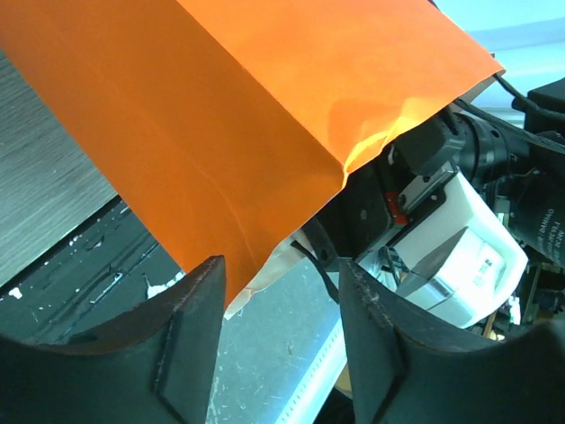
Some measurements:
Q: Estimate how far from the lens the surface at (x=320, y=396) is. Answer in centimetres. Round it. Digits only.
A: 73
Q: How far off is the surface at (x=397, y=79) from whoever took this picture? Answer in centimetres. Round it. Digits only.
A: 15
Q: The surface at (x=48, y=148) is it farther from camera than the surface at (x=178, y=347)?
A: Yes
Q: Which is the far one, the surface at (x=553, y=32) or the surface at (x=399, y=28)?
A: surface at (x=553, y=32)
Q: Checking: how far is the surface at (x=55, y=158) from my camera right now? Answer in centimetres. Round it. Digits only.
A: 30
